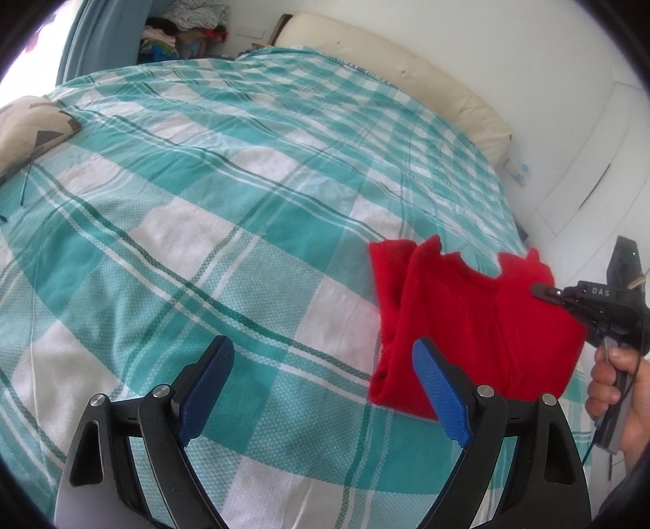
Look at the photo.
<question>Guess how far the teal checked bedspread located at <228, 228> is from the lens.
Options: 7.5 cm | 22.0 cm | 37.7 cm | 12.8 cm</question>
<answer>22.0 cm</answer>
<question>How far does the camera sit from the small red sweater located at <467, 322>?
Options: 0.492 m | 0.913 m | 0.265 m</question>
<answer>0.265 m</answer>
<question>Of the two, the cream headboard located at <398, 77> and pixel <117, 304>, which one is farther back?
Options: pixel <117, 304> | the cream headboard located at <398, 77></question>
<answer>the cream headboard located at <398, 77></answer>
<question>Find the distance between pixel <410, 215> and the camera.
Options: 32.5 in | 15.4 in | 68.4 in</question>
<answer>15.4 in</answer>
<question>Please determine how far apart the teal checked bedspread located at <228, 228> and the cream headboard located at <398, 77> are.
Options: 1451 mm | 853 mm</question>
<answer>1451 mm</answer>
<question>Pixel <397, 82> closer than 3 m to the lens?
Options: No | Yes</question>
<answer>Yes</answer>
